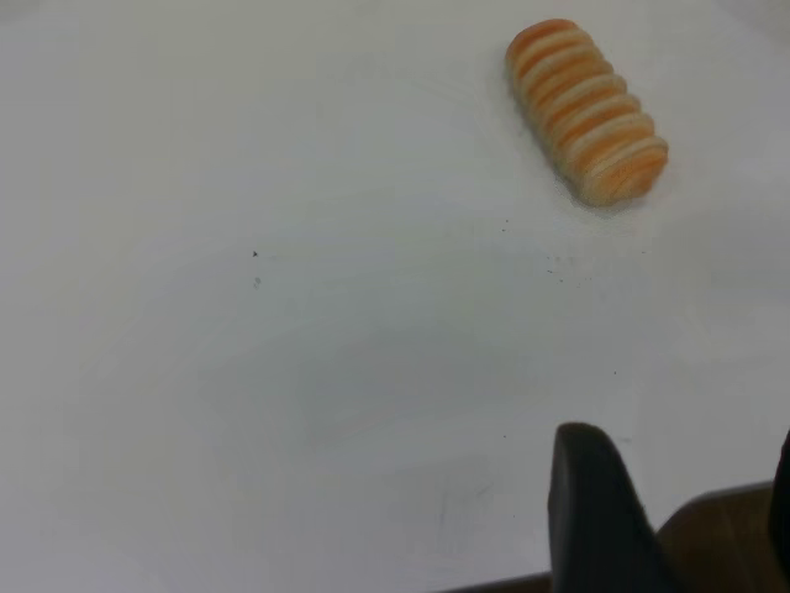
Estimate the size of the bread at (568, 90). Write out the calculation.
Physical size ≈ 13.9 cm
Opposite edges: (526, 29), (640, 195)
Size in pixels = √((640 - 526)² + (195 - 29)²) = 201 px
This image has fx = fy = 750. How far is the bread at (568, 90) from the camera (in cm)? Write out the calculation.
Distance from the camera = focal length × physical size / size in pixels = 750 × 13.9 / 201 = 51.9 cm
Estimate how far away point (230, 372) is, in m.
0.468
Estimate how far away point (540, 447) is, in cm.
43.4
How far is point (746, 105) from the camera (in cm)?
52.6
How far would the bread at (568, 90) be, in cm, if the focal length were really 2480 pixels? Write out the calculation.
Distance from the camera = focal length × physical size / size in pixels = 2480 × 13.9 / 201 = 171.5 cm
